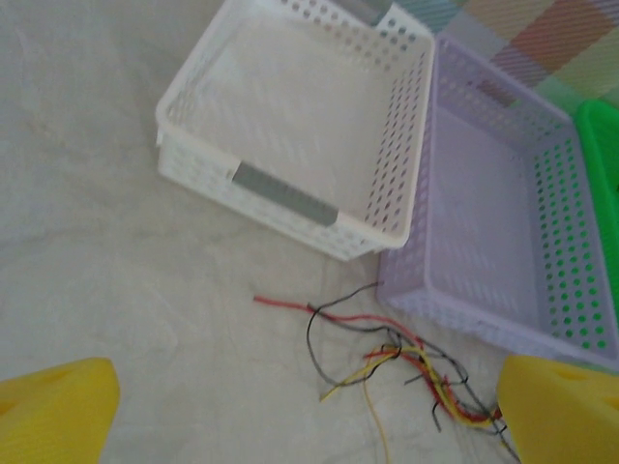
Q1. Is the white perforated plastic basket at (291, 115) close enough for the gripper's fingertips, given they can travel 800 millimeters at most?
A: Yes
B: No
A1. A: Yes

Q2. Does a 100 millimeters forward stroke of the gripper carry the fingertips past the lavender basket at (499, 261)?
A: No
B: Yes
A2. A: No

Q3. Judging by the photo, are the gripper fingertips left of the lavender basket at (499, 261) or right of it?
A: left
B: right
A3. A: left

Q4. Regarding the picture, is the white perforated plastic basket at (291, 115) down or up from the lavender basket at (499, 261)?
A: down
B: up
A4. B: up

